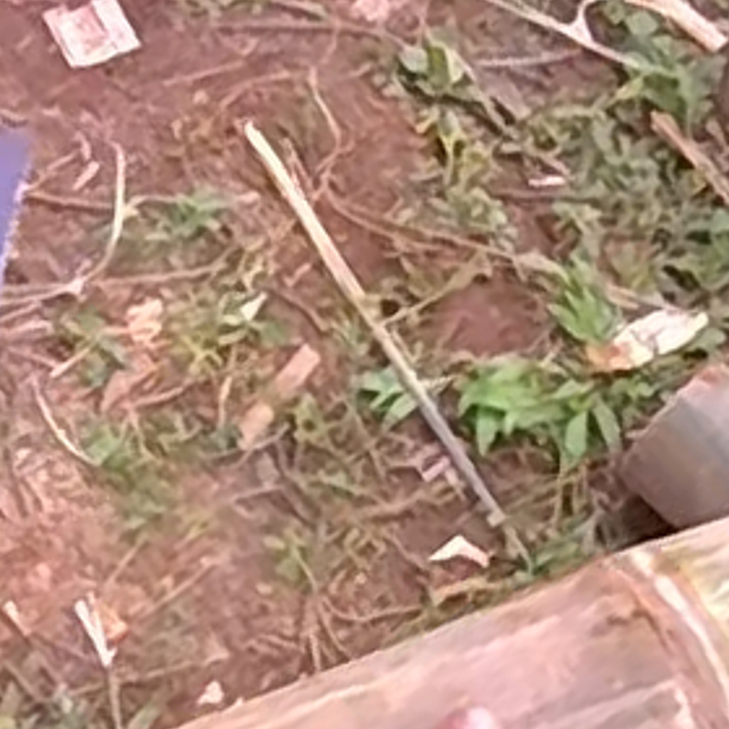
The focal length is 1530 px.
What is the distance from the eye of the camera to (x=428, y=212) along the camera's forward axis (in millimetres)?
1000

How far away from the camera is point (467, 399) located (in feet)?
2.971

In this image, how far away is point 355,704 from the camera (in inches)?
17.63

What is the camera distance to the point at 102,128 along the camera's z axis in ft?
3.407

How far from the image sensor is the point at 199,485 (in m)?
0.877

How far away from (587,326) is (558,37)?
0.860 feet

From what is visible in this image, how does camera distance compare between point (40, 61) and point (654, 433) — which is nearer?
point (654, 433)

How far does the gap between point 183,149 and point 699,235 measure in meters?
0.343

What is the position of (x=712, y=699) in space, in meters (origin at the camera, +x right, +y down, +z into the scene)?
(0.103, 0.099, 0.445)

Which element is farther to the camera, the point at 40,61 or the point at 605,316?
the point at 40,61

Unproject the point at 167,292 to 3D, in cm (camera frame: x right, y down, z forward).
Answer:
(-11.9, -4.4, 94.9)

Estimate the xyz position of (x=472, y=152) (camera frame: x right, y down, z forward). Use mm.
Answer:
(73, -142, 1027)

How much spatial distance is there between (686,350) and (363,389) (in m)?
0.197

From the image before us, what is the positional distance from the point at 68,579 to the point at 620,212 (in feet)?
1.374

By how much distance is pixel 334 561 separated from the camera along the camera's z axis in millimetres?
854

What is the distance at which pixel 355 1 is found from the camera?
3.680 ft

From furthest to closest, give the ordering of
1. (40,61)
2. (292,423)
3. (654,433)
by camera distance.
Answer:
(40,61) → (292,423) → (654,433)

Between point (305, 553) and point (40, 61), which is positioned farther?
point (40, 61)

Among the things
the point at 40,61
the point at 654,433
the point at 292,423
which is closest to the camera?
the point at 654,433

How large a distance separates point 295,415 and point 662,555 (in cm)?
45.7

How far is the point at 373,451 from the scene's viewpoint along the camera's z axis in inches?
35.07

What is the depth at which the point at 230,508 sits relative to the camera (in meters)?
0.870

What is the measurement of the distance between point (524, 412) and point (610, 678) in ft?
1.476
